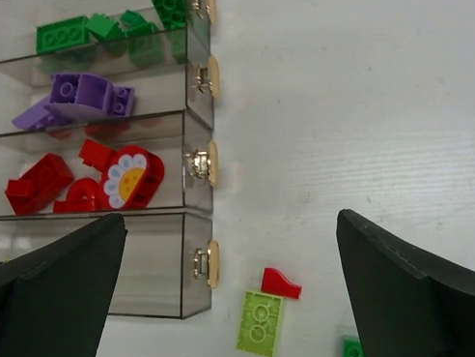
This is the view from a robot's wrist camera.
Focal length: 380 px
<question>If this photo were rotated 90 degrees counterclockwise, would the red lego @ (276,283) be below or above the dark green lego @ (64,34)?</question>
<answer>Above</answer>
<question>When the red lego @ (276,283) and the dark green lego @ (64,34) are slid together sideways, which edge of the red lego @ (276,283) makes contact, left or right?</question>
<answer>Left</answer>
